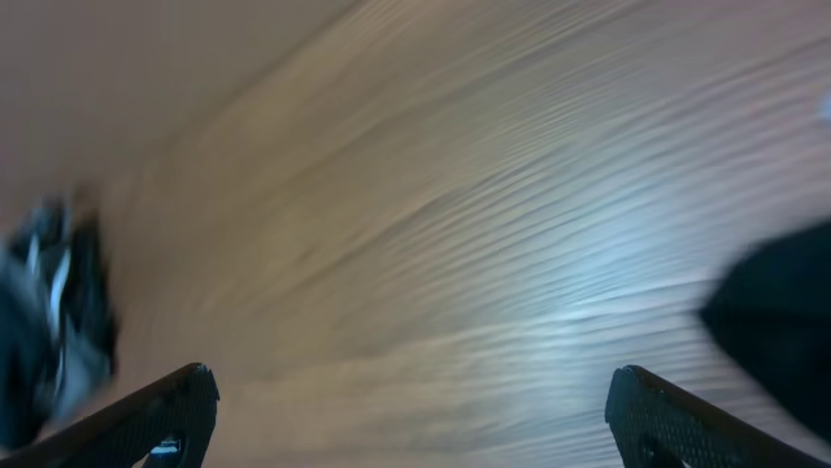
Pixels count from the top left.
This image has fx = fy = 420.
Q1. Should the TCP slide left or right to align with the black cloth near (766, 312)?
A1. right

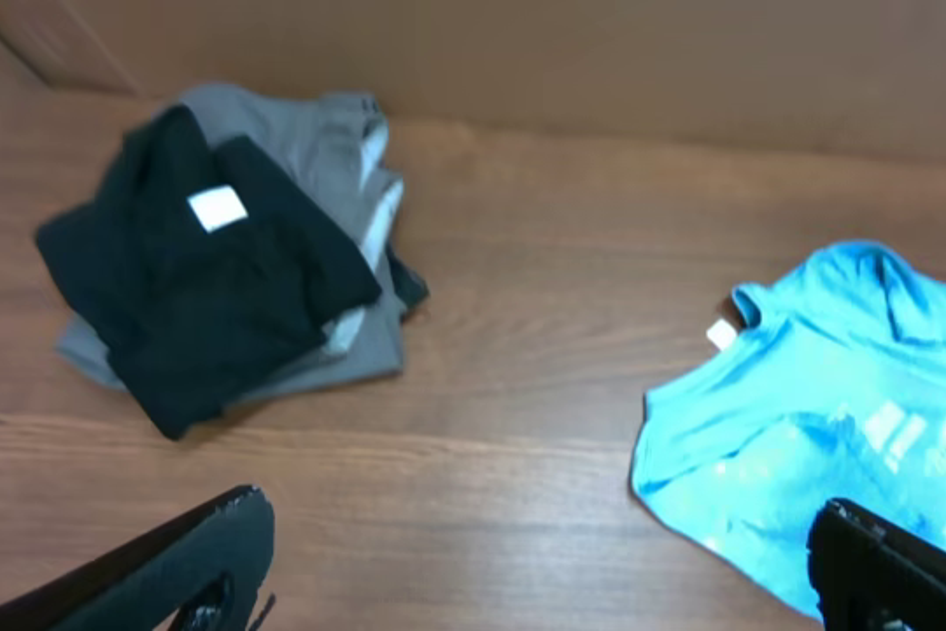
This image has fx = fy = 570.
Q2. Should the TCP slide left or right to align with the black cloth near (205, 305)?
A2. left

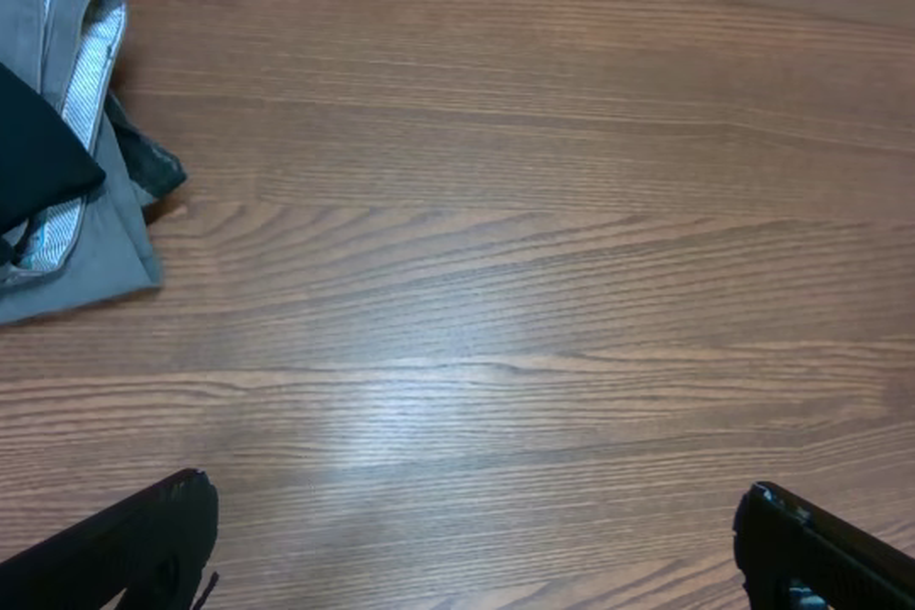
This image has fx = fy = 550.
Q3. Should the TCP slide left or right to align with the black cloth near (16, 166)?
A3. left

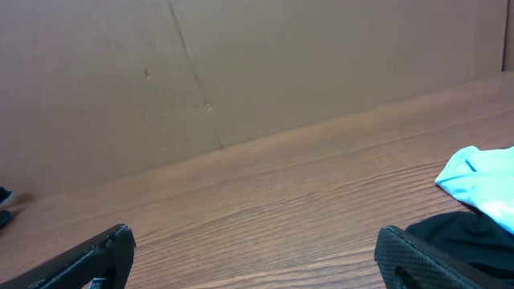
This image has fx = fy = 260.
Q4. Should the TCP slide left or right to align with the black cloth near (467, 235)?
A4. right

